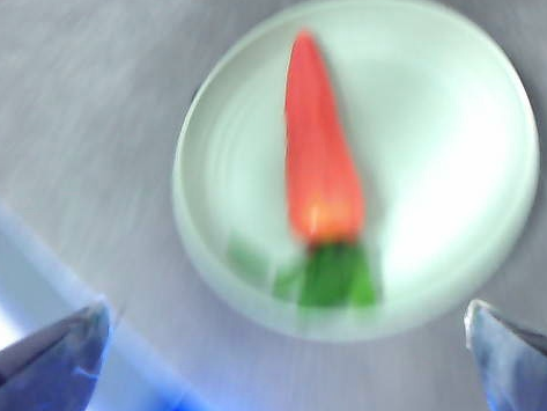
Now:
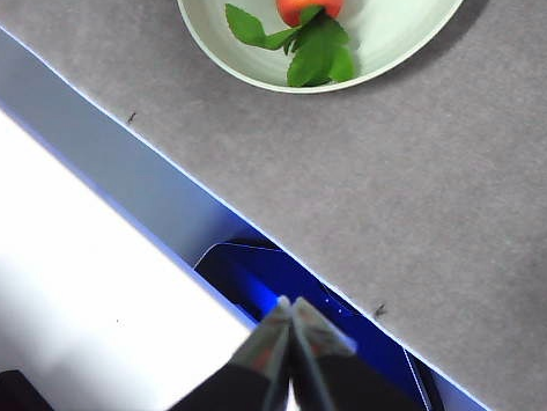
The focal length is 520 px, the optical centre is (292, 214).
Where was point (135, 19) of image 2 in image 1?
[131, 205]
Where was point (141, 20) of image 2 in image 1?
[137, 207]
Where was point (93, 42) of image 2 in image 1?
[82, 226]
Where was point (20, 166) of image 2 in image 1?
out of view
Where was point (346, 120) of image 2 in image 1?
[365, 357]
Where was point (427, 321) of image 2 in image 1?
out of view
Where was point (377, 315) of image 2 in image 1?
out of view
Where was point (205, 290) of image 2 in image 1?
out of view
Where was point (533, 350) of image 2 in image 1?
out of view
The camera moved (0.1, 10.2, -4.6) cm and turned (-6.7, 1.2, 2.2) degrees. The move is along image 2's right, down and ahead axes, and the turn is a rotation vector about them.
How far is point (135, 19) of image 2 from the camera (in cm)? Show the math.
In image 1: (131, 205)
Lens distortion: small
Without the rotation = (131, 205) rotated by (6.7, -1.2, -2.2) degrees = (116, 150)
Parallax in y = 150 - 19 = 131 px
Pixels from centre = 150 - 214 = -64 px
Depth = (focal length * move down - pixels from centre * move ahead) / parallax = (520 * 10.2 - (-64) * (-4.6)) / 131 = (5304 - 294.4) / 131 = 5009.6 / 131 = 38.2 cm
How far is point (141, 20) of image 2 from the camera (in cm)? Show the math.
In image 1: (137, 207)
Lens distortion: small
Without the rotation = (137, 207) rotated by (6.7, -1.2, -2.2) degrees = (122, 152)
Parallax in y = 152 - 20 = 132 px
Pixels from centre = 152 - 214 = -62 px
Depth = (focal length * move down - pixels from centre * move ahead) / parallax = (520 * 10.2 - (-62) * (-4.6)) / 132 = (5304 - 285.2) / 132 = 5018.8 / 132 = 38.0 cm
